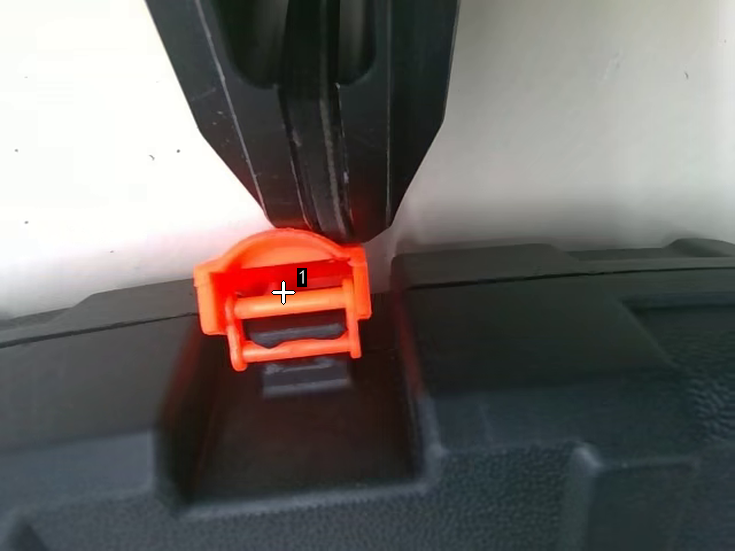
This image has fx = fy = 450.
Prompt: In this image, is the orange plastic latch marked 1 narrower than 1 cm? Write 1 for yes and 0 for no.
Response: 0

